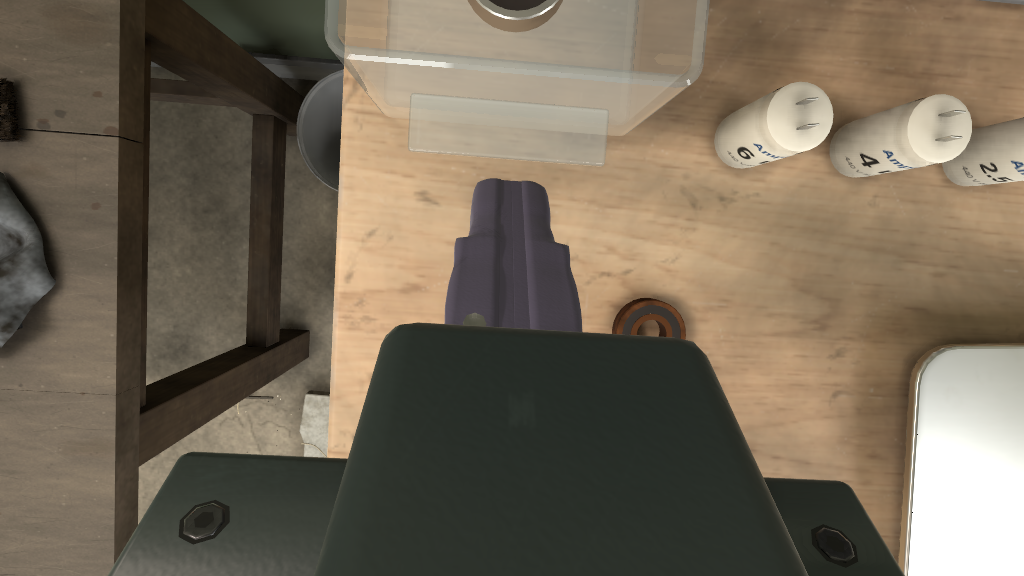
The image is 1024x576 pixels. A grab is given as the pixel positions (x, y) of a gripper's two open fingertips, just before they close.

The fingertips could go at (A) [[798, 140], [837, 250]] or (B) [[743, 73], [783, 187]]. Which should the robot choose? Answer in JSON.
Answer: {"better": "B", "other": "finger_hits_object"}

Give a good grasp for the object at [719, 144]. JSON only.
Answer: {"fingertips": [[752, 74], [789, 180]]}

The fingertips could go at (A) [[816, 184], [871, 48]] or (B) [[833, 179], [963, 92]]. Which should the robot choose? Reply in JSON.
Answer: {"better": "B", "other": "misses"}

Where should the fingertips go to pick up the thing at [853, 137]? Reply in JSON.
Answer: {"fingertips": [[889, 83], [908, 192]]}

